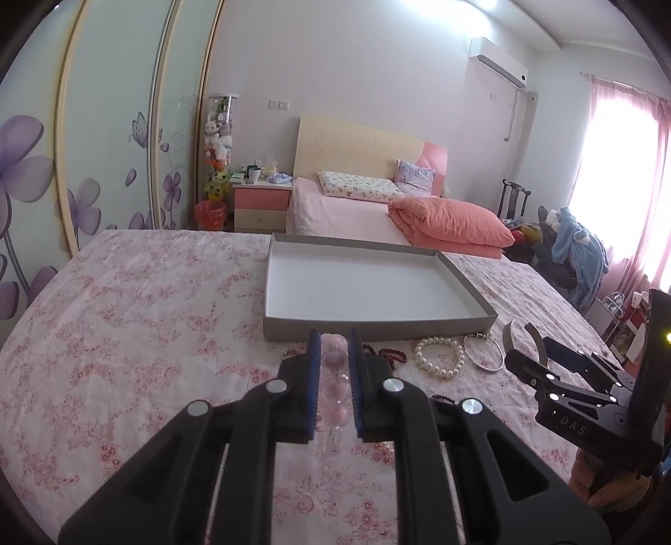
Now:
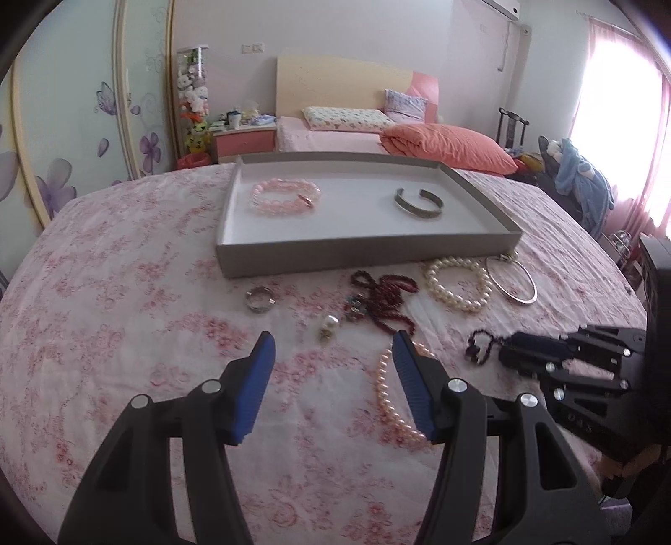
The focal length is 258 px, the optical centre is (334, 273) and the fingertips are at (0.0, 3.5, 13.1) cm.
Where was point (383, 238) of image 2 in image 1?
[384, 323]
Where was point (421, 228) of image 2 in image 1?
[415, 314]
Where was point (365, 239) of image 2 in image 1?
[372, 323]
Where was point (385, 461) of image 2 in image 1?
[375, 472]
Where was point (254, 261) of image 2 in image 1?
[290, 331]
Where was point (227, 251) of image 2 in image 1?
[270, 321]
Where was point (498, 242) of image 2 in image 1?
[476, 324]
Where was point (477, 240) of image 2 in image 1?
[459, 322]
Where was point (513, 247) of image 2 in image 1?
[489, 327]
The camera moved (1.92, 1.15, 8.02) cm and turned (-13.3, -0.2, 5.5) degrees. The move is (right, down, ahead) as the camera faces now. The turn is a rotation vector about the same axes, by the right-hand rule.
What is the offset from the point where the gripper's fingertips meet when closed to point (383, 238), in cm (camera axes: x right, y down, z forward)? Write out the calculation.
Match in image 1: (384, 323)
Lens distortion: small
With the camera's turn undone = (384, 323) rotated by (13.3, 0.2, -5.5) degrees = (386, 258)
Disparity in y = 258 − 238 = 20 px
Pixels from centre = 258 − 273 = -15 px
Depth = (focal length × move down − pixels from centre × move ahead) ÷ disparity = (258 × 1.15 − (-15) × 8.02) ÷ 20 = (296.7 − (-120.3)) ÷ 20 = 417 ÷ 20 = 20.9 cm
Right of the camera = (x − centre x) × depth ÷ focal length = (383 − 334) × 20.9 ÷ 258 = 4.0 cm
Down from the camera = (y − centre y) × depth ÷ focal length = (238 − 273) × 20.9 ÷ 258 = -2.8 cm
From the fingertips = (right, down, depth) − fingertips = (4.0, -2.8, 20.9) − (0.0, 3.5, 13.1) = (4.0, -6.3, 7.8) cm
Between the fingers? no
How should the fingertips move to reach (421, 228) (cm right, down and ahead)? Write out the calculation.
Match in image 1: (415, 314)
Lens distortion: too large to triangulate
Depth by eye ≈ 27.7 cm
Right of the camera ≈ 9.8 cm
Down from the camera ≈ -5.1 cm
From the fingertips = (right, down, depth) − fingertips = (9.8, -5.1, 27.7) − (0.0, 3.5, 13.1) = (9.8, -8.6, 14.6) cm
Between the fingers? no
